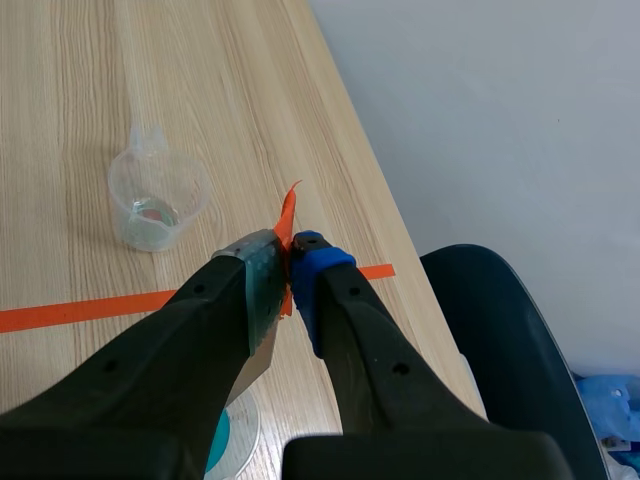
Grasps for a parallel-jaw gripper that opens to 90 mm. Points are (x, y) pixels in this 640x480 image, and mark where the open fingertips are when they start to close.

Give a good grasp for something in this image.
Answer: [[169, 214], [183, 258]]

